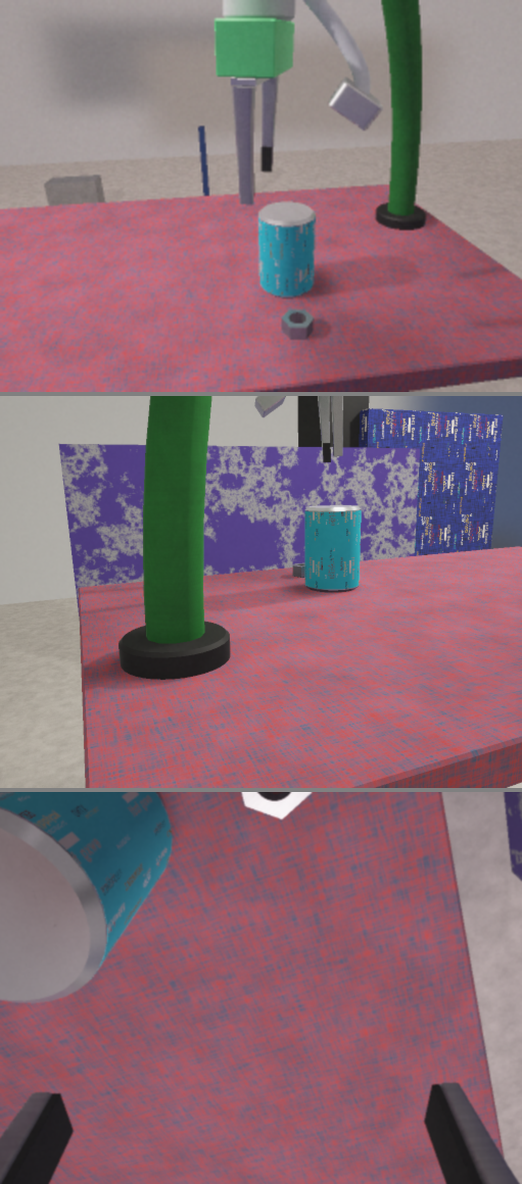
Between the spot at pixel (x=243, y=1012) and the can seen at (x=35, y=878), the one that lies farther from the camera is the spot at pixel (x=243, y=1012).
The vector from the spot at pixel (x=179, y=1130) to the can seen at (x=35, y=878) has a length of 28.0 cm.
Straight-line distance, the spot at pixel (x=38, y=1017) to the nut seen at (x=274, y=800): 21.9 cm.
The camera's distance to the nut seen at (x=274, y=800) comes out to 22.1 cm.
